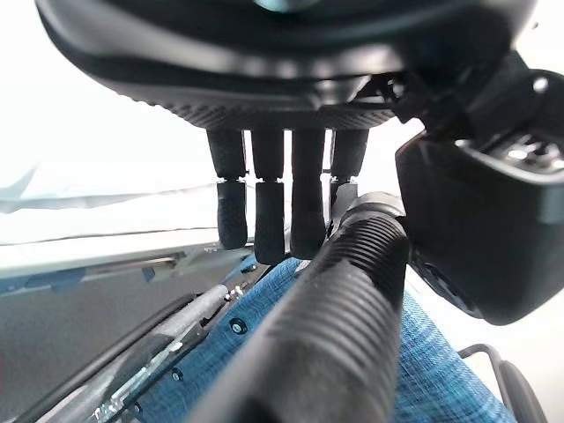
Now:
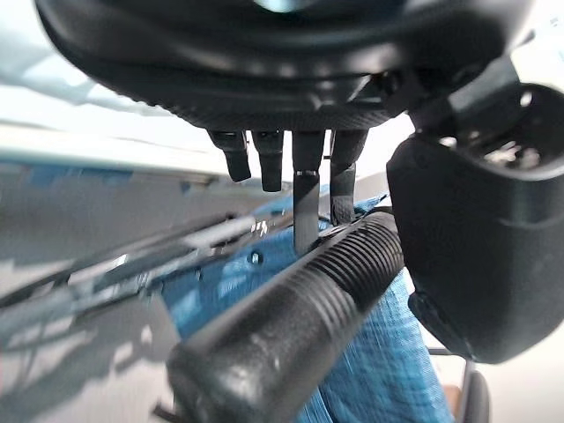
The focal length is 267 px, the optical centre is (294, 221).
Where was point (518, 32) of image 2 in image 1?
on the gripper
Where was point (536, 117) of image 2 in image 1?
on the gripper
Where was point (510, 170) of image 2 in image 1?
on the gripper
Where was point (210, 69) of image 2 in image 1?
on the gripper
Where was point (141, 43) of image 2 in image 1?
on the gripper
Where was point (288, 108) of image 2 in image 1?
on the gripper
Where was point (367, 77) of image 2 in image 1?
on the gripper
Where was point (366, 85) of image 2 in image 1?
on the gripper
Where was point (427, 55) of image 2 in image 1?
on the gripper
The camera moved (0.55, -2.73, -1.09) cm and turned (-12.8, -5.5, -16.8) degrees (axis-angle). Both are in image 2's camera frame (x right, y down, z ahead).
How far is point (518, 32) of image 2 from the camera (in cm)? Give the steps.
Match in image 1: it moves with the camera, so can't triangulate
Depth ~ 4.0 cm
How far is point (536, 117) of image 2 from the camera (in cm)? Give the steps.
Match in image 1: it moves with the camera, so can't triangulate
Depth ~ 4.7 cm
